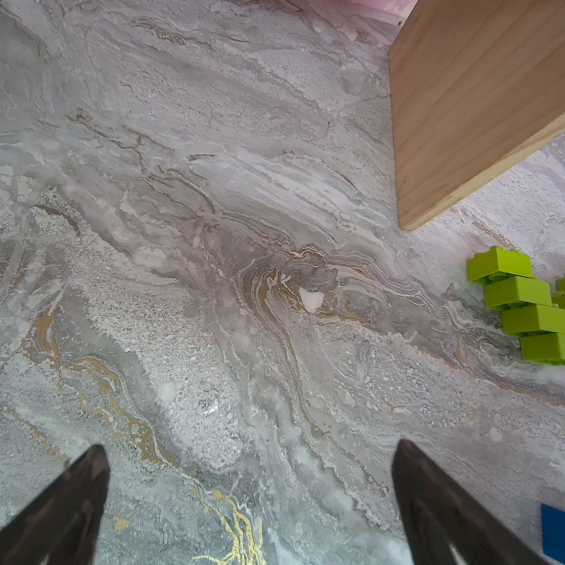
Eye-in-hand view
Q: If the camera rolled a full turn around its lens axis, which side of the image would the small square green brick at pixel [498, 263] be on, left or right?
A: right
Q: The long green brick at pixel [530, 320] would end up on which side, left or right, if the picture were turned through 180°?
A: left
